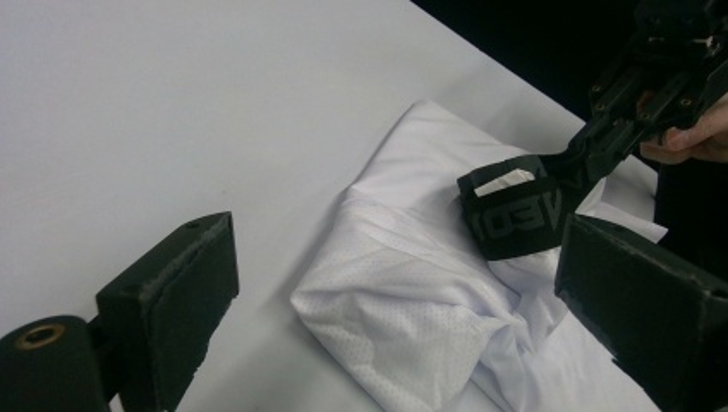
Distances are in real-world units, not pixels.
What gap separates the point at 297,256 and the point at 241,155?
0.233 ft

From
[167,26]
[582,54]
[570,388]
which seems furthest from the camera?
[582,54]

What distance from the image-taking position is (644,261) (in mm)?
68

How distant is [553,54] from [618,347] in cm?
51.2

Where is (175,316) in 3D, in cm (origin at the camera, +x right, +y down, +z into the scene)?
(-3.4, 2.0, 6.7)

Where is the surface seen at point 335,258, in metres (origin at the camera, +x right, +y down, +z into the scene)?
(-0.012, 0.023, 0.163)

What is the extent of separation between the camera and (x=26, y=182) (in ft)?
0.514

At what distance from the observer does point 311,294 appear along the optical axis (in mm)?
157

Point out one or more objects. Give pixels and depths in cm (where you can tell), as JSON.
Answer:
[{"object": "white cloth", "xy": [404, 290], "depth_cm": 15.9}, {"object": "band", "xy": [515, 213]}]

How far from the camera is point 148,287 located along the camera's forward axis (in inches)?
2.38

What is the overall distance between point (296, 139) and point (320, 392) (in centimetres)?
14.7

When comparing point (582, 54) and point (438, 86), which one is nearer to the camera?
point (438, 86)

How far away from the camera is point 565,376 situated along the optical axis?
0.189m

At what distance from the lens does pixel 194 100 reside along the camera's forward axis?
224 mm

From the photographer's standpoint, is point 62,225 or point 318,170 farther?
point 318,170

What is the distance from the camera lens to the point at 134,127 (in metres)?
0.195

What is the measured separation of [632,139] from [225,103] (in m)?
0.262

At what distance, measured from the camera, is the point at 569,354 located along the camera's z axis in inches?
7.99
